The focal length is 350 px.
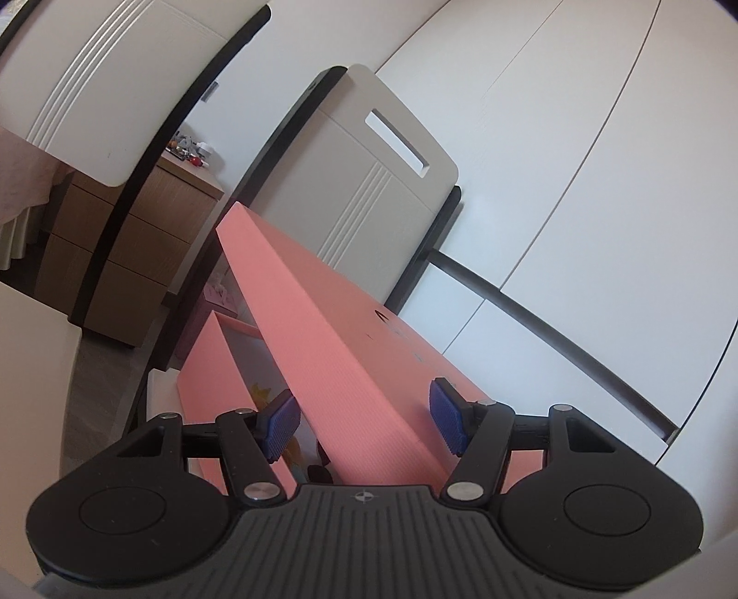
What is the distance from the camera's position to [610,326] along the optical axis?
363 millimetres

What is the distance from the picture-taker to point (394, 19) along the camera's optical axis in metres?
1.049

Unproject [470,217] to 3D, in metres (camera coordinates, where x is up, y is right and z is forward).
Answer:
(0.165, 0.192, 0.586)

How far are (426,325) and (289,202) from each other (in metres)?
0.289

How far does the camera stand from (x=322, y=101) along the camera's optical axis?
1.281 feet

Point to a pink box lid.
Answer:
(349,349)

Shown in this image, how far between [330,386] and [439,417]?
0.046 metres

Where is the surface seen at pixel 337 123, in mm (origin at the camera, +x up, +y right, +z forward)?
(250, -36, 416)

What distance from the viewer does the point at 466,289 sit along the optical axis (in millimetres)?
529

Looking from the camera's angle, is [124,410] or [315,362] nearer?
[315,362]

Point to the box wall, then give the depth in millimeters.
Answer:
(216,378), 324 millimeters

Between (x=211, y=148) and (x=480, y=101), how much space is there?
2.973 feet

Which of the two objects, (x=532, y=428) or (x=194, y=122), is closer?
(x=532, y=428)

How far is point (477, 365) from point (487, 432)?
40.5 centimetres

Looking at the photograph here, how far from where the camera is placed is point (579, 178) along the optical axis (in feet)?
1.494

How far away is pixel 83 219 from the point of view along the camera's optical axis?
2.023 ft

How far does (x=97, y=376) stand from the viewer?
2.349ft

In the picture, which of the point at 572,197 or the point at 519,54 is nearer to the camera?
the point at 572,197

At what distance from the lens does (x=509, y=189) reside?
54.6 centimetres
